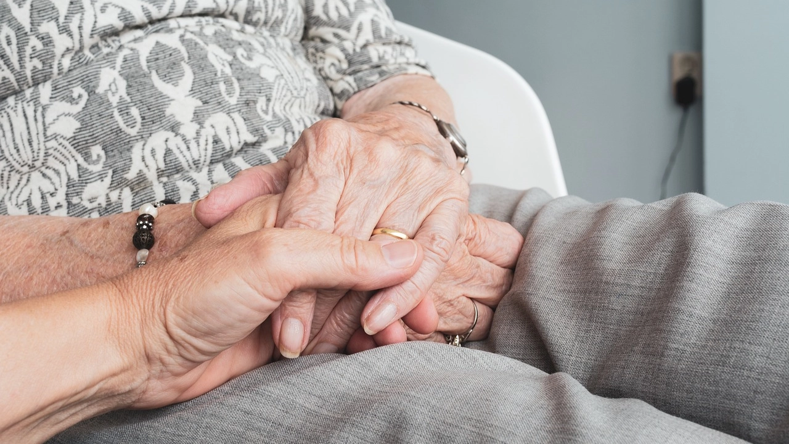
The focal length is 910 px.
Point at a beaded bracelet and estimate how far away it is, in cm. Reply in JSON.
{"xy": [146, 229], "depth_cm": 42.4}
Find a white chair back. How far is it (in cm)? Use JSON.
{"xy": [494, 115], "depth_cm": 63.3}
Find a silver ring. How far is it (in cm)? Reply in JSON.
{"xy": [465, 336], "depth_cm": 45.3}
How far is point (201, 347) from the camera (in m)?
0.360
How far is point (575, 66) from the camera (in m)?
0.918
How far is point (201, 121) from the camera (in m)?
0.476
